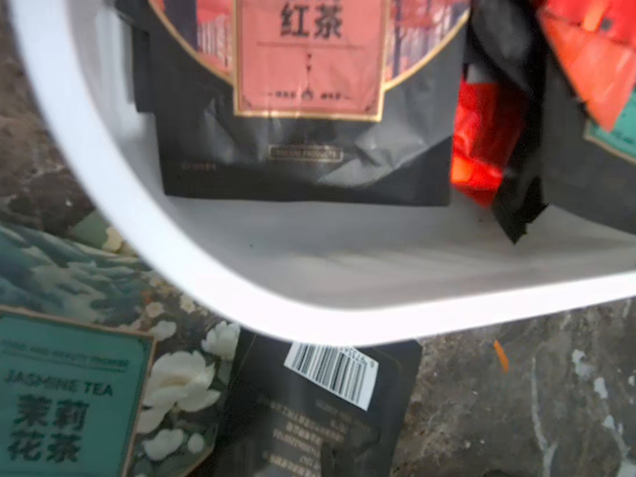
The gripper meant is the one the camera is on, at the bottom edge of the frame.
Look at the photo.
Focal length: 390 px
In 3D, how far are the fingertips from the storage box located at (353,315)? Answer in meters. 0.052 m
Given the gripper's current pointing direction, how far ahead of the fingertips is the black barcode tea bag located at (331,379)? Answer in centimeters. 3.4 cm
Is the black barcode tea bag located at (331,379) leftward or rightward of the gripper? right
